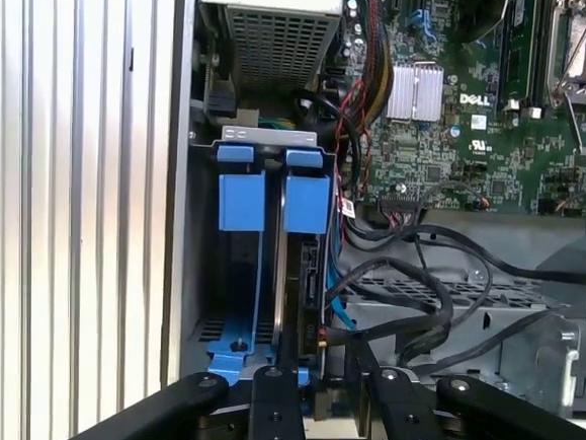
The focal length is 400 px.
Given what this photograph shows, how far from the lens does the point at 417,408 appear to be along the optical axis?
0.090m

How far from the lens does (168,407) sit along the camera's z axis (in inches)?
3.63

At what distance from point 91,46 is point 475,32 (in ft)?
0.961

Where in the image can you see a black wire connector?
(339, 337)

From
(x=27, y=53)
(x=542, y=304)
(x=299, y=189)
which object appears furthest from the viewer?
(x=27, y=53)

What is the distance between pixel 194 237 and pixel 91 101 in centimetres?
18.5

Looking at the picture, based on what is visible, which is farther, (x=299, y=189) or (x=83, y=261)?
(x=83, y=261)

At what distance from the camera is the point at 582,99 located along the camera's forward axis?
335mm

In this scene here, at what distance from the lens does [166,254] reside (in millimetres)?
176

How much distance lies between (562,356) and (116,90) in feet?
1.154

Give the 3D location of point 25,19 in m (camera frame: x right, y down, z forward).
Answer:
(-0.209, -0.156, 0.310)

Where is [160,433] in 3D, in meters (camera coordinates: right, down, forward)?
(-0.029, 0.047, 0.086)

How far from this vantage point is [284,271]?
198 mm

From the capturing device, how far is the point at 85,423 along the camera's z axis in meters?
0.328

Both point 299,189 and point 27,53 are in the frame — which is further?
point 27,53

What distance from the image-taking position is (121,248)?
326mm

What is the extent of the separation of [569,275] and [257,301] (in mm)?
219

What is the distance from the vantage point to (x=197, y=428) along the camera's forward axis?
3.79 inches
